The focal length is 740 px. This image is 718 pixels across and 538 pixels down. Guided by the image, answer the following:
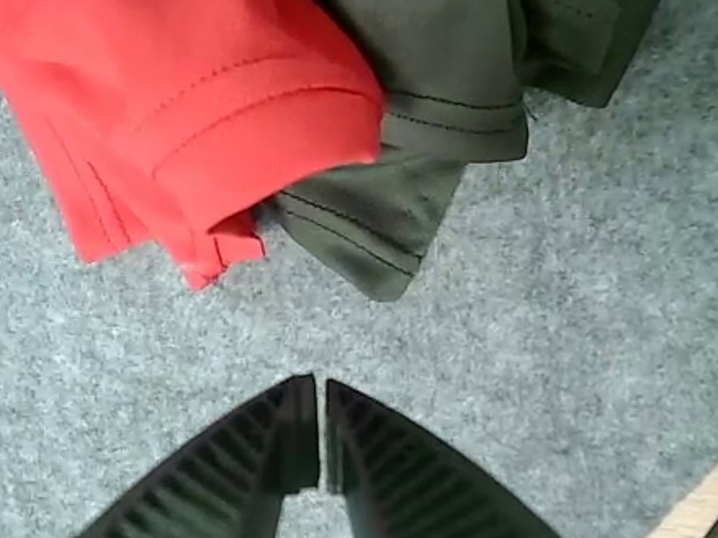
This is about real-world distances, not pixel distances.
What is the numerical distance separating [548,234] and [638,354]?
0.143 ft

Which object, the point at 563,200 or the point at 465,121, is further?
the point at 563,200

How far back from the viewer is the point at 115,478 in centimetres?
27.8

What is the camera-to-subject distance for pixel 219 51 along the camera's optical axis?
149 mm

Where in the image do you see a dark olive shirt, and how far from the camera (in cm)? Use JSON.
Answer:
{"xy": [444, 23], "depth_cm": 16.2}

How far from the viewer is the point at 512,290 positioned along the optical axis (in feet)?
0.729

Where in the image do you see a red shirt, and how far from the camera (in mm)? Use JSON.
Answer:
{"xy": [136, 40], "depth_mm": 148}

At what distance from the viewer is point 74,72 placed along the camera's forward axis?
0.658 ft

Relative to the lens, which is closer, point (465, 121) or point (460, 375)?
point (465, 121)

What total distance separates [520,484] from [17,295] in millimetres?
190

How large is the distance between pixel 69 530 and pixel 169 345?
9.2cm

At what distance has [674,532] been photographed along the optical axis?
0.232 metres

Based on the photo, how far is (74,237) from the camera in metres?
0.246

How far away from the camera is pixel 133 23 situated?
0.483ft

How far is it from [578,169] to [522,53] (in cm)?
4.7

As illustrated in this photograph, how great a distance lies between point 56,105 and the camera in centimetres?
21.7

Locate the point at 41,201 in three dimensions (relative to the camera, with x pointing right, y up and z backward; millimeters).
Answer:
(-111, 23, -259)

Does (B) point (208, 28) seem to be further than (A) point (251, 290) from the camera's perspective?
No

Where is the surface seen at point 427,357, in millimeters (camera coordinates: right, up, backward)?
(22, -28, -235)
